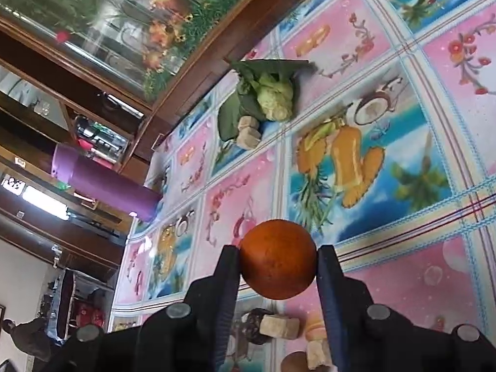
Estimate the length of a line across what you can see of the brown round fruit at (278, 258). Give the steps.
True size ≈ 3.2 cm
Endpoints: (278, 219), (278, 300)
Apparent size = 300 − 219 = 81 px
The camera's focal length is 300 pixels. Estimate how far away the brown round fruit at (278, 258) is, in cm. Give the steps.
Distance = focal length × true size / apparent size = 300 × 3.2 / 81 = 11.9 cm
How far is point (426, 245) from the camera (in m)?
0.14
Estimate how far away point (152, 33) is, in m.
1.14
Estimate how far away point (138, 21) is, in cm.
110.6
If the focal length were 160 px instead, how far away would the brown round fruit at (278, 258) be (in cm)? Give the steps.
Distance = focal length × true size / apparent size = 160 × 3.2 / 81 = 6.3 cm
